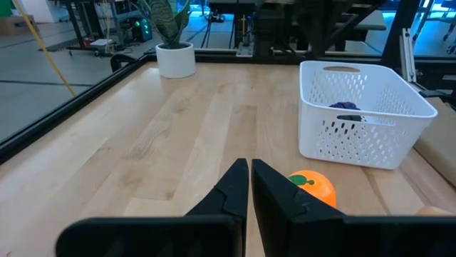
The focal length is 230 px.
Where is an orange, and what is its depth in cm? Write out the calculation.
Location: (311, 180)
Opposite edges: (296, 172), (335, 196)
Span in the image = √((335 - 296)² + (196 - 172)²) = 46 px
Real span ≈ 4.3 cm
Depth = focal length × real span / span in the image = 230 × 4.3 / 46 = 21.5 cm
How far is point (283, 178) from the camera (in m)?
0.083
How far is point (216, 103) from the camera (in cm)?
47.6
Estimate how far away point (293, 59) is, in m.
0.699
